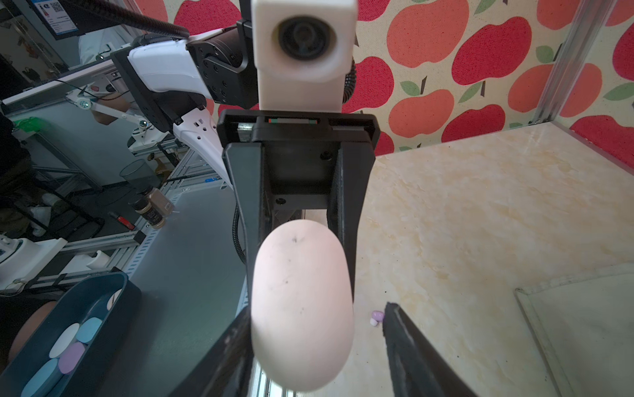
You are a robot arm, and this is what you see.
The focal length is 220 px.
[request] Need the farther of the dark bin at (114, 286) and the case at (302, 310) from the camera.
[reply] the dark bin
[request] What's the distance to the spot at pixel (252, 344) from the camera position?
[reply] 8.5 cm
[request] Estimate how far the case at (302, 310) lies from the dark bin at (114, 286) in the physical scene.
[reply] 68.8 cm
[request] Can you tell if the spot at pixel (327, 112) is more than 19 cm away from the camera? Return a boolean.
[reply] false
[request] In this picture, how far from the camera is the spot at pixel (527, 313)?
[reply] 33.6 cm
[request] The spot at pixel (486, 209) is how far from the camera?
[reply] 48.2 cm
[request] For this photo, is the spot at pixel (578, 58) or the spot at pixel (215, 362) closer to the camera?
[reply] the spot at pixel (215, 362)
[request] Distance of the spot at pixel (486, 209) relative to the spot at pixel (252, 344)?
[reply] 55.6 cm
